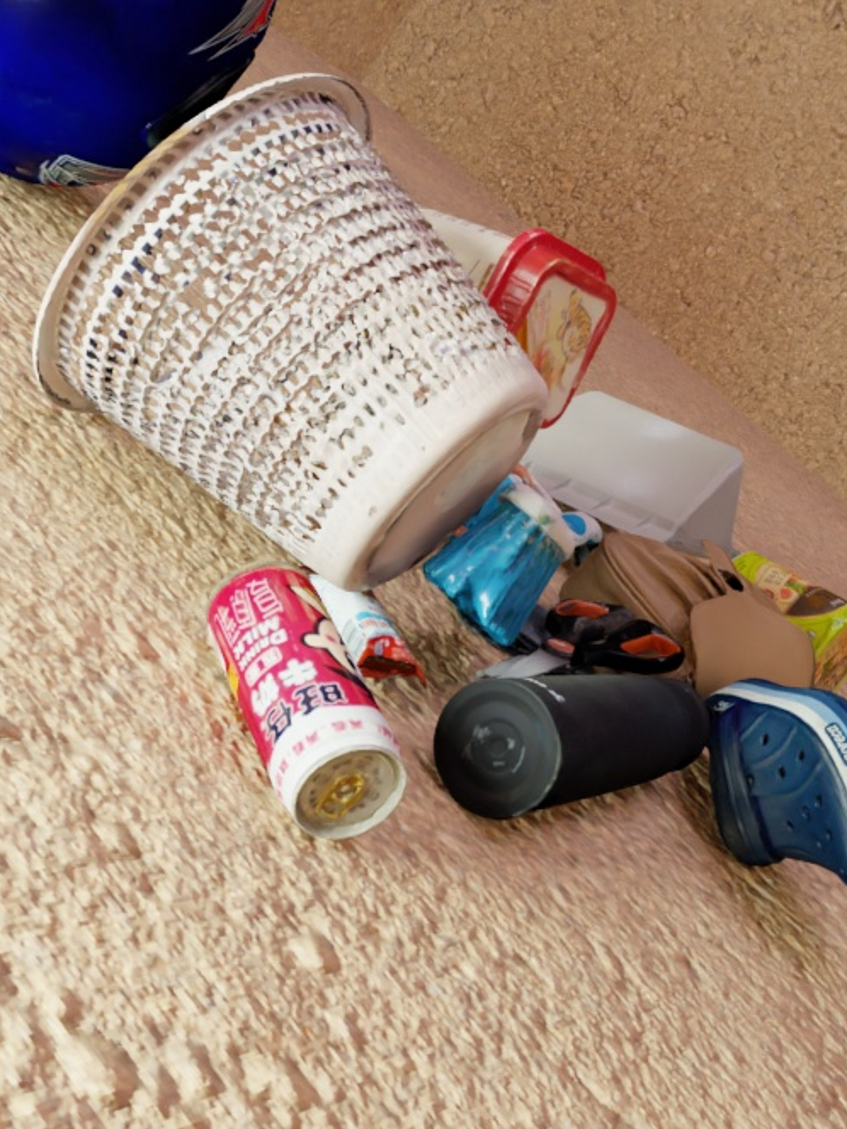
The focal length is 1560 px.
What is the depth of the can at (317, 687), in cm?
67.3
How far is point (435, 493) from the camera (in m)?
0.96
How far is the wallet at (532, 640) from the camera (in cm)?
102.5
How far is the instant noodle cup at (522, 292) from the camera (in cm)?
94.9
